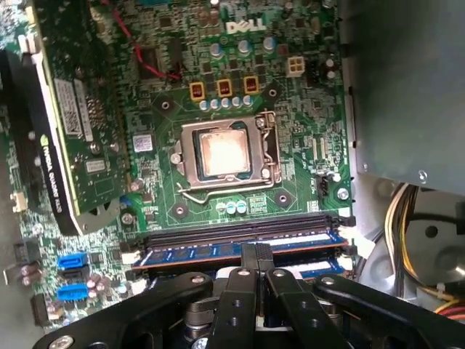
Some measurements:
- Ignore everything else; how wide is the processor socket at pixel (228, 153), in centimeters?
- 5.1 cm
